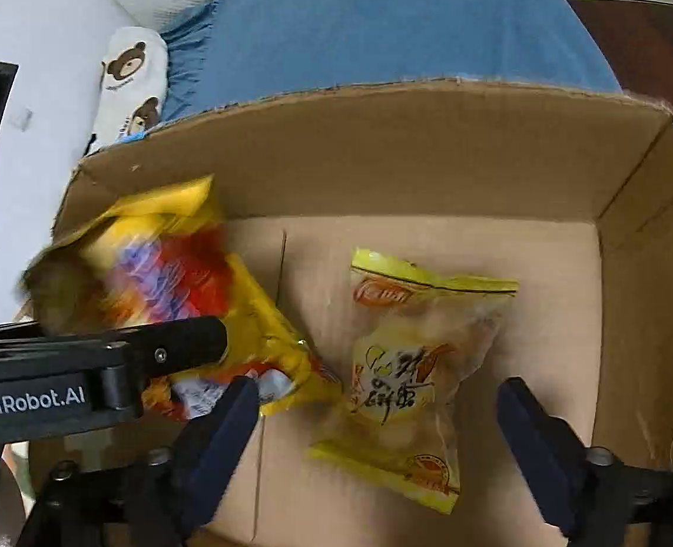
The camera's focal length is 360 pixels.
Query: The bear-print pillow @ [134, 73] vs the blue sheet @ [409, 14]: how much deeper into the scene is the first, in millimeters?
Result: 271
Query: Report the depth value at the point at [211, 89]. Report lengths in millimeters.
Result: 890
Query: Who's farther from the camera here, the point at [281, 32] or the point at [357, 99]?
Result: point at [281, 32]
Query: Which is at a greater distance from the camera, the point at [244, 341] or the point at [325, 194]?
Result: point at [325, 194]
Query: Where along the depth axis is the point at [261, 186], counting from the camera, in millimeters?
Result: 189
